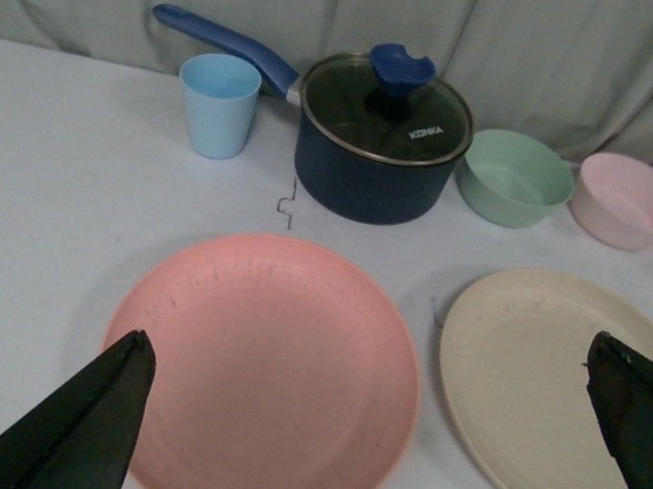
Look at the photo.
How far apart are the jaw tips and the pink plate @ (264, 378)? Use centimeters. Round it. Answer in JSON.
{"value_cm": 31}

